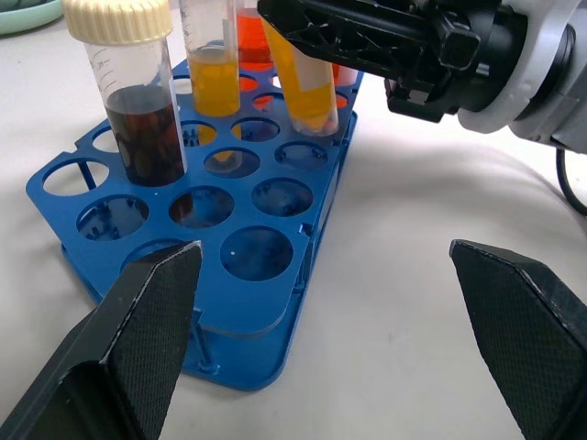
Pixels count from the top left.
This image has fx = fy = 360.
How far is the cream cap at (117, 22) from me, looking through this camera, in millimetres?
Its depth is about 122 millimetres.
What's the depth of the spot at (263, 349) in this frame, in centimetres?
Roughly 15.5 centimetres from the viewpoint.
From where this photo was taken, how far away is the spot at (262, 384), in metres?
It's 0.147 metres away.
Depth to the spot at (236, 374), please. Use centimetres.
Close to 14.8 centimetres.
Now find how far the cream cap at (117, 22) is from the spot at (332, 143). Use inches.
About 4.8 inches, straight-line.
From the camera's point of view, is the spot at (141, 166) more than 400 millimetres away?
No.
